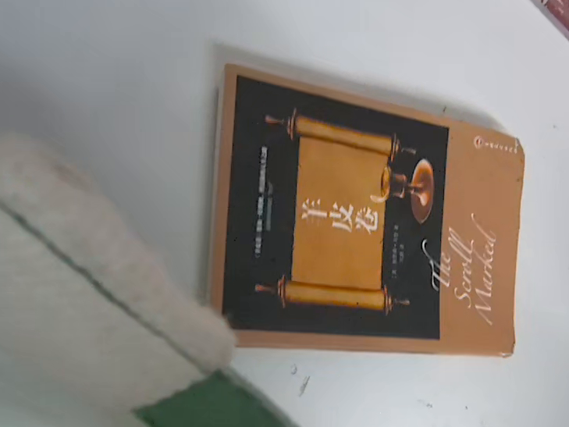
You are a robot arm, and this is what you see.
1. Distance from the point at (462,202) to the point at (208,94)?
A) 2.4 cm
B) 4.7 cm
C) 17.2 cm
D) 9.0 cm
C
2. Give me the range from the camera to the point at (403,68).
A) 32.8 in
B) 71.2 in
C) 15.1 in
C
